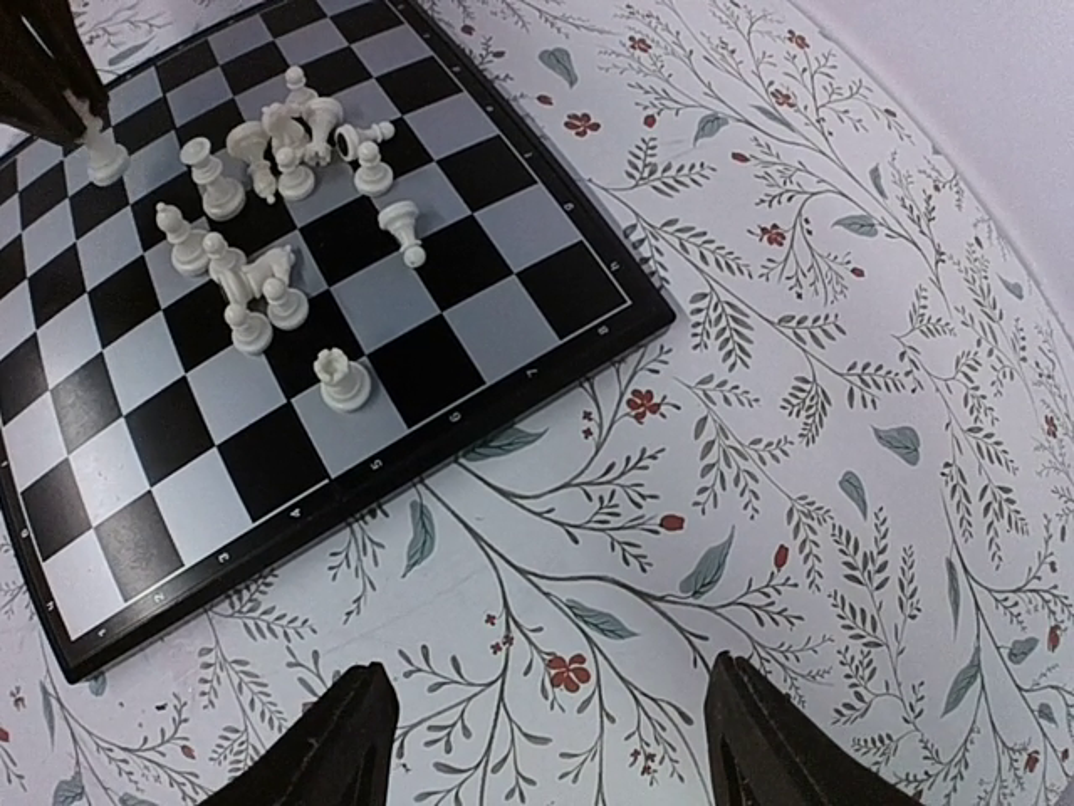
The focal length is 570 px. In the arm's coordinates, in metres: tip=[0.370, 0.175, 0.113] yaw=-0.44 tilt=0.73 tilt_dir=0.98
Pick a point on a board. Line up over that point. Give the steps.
Board: at (505, 321)
Spot straight below the gripper: (507, 627)
Offset right in the image: about 0.000 m
Offset up in the image: about 0.110 m
Image right, in the arm's axes = (cos(yaw), sin(yaw)) = (cos(-0.44), sin(-0.44)) = (0.905, -0.426)
Image up, in the arm's axes = (-sin(yaw), cos(yaw)) = (0.426, 0.905)
Move = offset right * image right + offset up * image up = 0.000 * (0.905, -0.426) + 0.110 * (0.426, 0.905) = (0.047, 0.100) m
Target = tip + move = (0.370, 0.175) + (0.047, 0.100) = (0.417, 0.275) m
Distance to move = sqrt(0.047^2 + 0.100^2) = 0.110 m
Lined up to begin with (within 0.02 m)? 0.110 >= 0.02, so no
